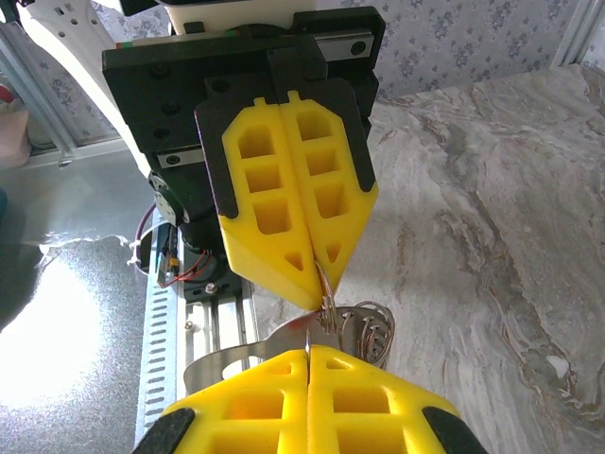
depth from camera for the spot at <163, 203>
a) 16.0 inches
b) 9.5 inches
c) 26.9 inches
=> a) 16.0 inches
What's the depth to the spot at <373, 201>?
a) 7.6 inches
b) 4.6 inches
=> b) 4.6 inches
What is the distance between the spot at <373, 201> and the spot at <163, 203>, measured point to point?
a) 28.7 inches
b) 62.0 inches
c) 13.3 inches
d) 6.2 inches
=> c) 13.3 inches
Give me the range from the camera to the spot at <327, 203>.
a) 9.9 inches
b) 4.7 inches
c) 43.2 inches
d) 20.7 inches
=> b) 4.7 inches
